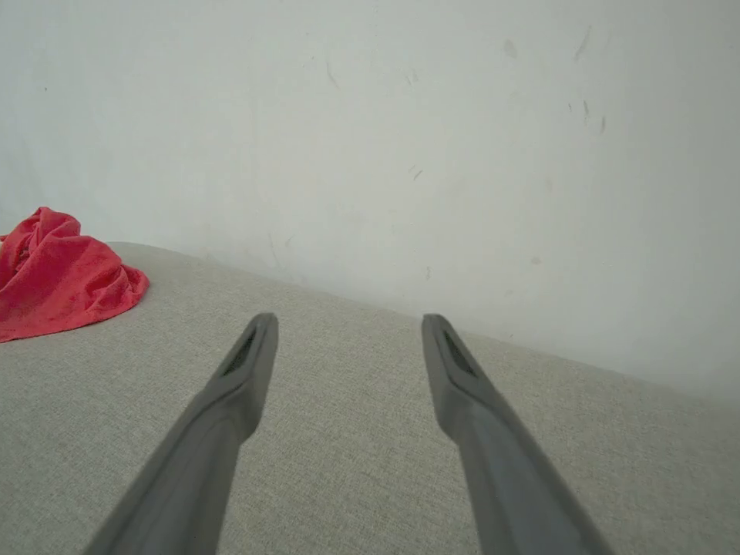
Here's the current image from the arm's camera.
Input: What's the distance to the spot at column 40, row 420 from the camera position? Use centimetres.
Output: Its depth is about 24.5 cm.
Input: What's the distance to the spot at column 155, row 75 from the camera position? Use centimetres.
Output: Its depth is about 56.7 cm.
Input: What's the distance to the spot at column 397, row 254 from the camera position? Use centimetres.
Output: Its depth is about 52.8 cm.
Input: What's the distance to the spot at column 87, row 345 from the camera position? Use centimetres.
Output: Its depth is about 31.7 cm.
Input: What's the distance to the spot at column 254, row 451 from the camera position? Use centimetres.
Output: Its depth is about 23.6 cm.
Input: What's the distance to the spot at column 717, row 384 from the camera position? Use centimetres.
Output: Its depth is about 42.5 cm.
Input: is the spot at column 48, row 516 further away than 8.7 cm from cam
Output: Yes.
